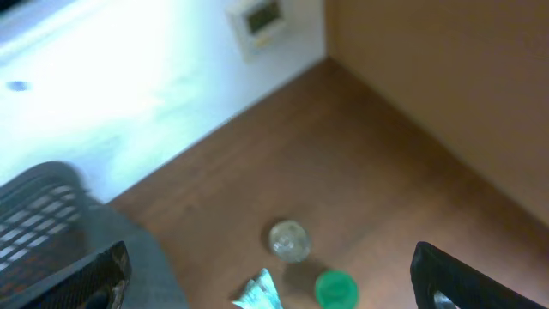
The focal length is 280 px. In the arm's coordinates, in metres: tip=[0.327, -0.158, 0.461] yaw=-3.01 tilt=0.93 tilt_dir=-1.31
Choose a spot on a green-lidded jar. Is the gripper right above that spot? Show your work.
Green-lidded jar: at (336, 288)
Going straight down, the gripper lands at: (316, 294)
Offset right in the image ≈ 0.034 m
Offset up in the image ≈ 0.006 m
Image right, in the arm's axes = (cos(yaw), sin(yaw)) = (cos(-3.01), sin(-3.01)) = (-0.991, -0.131)
Image up, in the arm's axes = (-sin(yaw), cos(yaw)) = (0.131, -0.991)
Move = offset right * image right + offset up * image up = 0.034 * (-0.991, -0.131) + 0.006 * (0.131, -0.991) = (-0.033, -0.010) m
Goal = tip + move = (0.327, -0.158) + (-0.033, -0.010) = (0.294, -0.168) m
Distance to move = sqrt((-0.033)^2 + (-0.010)^2) = 0.034 m
Lined up (within 0.02 m)? 0.034 >= 0.02, so no
